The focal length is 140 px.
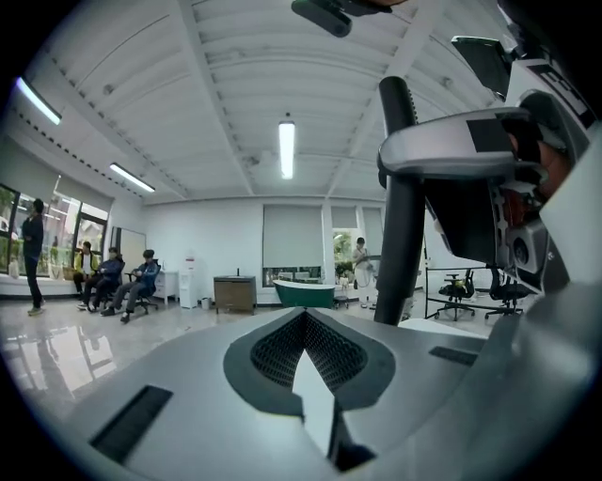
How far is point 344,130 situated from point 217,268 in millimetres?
3696

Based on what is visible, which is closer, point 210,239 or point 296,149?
point 296,149

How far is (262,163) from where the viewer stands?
2414 millimetres

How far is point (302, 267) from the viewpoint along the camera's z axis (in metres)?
3.423

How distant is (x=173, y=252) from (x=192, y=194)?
1.544 meters

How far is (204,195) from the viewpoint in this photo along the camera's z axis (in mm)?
3075

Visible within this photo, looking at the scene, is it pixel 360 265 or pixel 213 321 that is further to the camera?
pixel 360 265

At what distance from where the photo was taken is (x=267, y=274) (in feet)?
10.752

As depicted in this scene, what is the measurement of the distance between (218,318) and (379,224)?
14.759 ft

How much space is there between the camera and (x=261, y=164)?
2.427 meters

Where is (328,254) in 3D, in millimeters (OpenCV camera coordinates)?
(658, 375, 3452)

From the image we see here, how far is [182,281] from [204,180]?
2.312 meters

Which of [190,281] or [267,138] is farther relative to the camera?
[190,281]

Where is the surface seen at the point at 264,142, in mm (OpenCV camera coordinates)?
(-582, -1514, 1924)

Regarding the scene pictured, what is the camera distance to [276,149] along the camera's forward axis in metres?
2.110

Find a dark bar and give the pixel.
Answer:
[398, 207]

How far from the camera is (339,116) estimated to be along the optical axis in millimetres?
1489

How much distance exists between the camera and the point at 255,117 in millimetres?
1464
